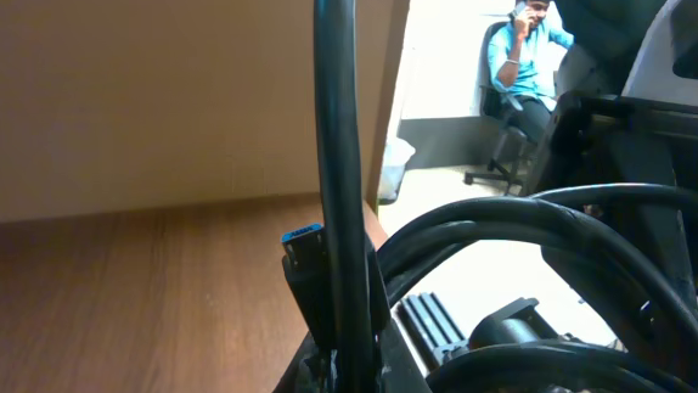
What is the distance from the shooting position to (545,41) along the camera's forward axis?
2388 mm

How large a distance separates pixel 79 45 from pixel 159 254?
1.110 ft

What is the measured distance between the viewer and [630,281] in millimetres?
107

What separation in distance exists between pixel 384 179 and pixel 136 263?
5.775ft

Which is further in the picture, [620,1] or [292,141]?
[292,141]

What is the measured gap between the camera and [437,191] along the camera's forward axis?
8.605 ft

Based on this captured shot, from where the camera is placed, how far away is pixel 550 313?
0.351 m

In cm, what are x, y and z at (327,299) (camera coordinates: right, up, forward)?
(-0.4, -2.0, 7.8)

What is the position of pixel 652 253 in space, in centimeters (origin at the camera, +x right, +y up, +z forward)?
(9.0, -1.7, 11.3)

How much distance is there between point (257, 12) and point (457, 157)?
249.5 cm

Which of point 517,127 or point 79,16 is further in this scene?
point 517,127

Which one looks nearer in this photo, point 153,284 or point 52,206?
point 153,284

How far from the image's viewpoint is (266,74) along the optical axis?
70.3 centimetres

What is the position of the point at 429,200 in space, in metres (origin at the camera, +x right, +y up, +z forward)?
(0.520, -0.023, 2.516)

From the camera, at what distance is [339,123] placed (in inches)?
2.71

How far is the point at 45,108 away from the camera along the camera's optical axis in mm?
633

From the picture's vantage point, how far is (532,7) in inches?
91.74

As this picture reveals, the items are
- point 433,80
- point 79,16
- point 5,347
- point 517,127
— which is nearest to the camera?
point 5,347

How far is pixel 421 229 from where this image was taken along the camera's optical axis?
4.45 inches

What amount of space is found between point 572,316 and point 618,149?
0.271 metres

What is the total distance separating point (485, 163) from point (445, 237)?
10.231 ft

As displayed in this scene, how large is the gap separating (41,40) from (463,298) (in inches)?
28.72

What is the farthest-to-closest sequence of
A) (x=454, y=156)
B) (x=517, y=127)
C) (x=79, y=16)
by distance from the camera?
(x=454, y=156)
(x=517, y=127)
(x=79, y=16)
